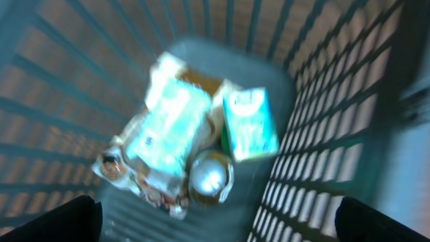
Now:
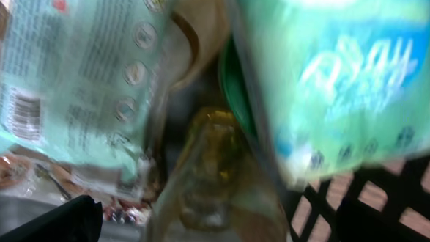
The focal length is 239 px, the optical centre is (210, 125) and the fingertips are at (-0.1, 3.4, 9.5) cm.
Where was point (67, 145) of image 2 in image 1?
[157, 157]
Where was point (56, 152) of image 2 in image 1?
[151, 161]
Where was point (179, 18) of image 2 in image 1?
[209, 120]
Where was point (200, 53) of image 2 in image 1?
[215, 131]
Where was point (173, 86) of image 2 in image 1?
[202, 142]
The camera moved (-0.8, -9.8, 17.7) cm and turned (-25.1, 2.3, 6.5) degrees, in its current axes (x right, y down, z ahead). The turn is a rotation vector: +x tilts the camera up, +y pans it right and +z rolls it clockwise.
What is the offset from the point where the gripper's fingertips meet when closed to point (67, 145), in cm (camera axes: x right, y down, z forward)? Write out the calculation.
In image 1: (157, 157)
Lens distortion: small
Corrected for the turn = (157, 157) rotated by (25.1, -2.3, -6.5) degrees = (143, 57)
Parallax in y = 57 - 145 = -88 px
Pixels from centre = 57 - 125 = -68 px
Depth = (focal length * move down - pixels from centre * move ahead) / parallax = (239 * (-9.8) - (-68) * 17.7) / (-88) = (-2342.2 - (-1203.6)) / (-88) = -1138.6 / (-88) = 12.9 cm
Right of the camera = (x - centre x) * depth / focal length = (67 - 210) * 12.9 / 239 = -7.7 cm
Down from the camera = (y - centre y) * depth / focal length = (145 - 125) * 12.9 / 239 = 1.1 cm
Offset = (right, down, depth) - fingertips = (-7.7, 1.1, 12.9) - (-0.1, 3.4, 9.5) = (-7.6, -2.3, 3.4) cm
Between the fingers? no
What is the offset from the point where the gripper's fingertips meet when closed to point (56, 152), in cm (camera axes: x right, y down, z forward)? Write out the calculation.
In image 1: (151, 161)
Lens distortion: small
Corrected for the turn = (151, 161) rotated by (25.1, -2.3, -6.5) degrees = (137, 62)
Parallax in y = 62 - 152 = -90 px
Pixels from centre = 62 - 125 = -63 px
Depth = (focal length * move down - pixels from centre * move ahead) / parallax = (239 * (-9.8) - (-63) * 17.7) / (-90) = (-2342.2 - (-1115.1)) / (-90) = -1227.1 / (-90) = 13.6 cm
Right of the camera = (x - centre x) * depth / focal length = (56 - 210) * 13.6 / 239 = -8.8 cm
Down from the camera = (y - centre y) * depth / focal length = (152 - 125) * 13.6 / 239 = 1.5 cm
Offset = (right, down, depth) - fingertips = (-8.8, 1.5, 13.6) - (-0.1, 3.4, 9.5) = (-8.7, -1.9, 4.1) cm
Between the fingers? no
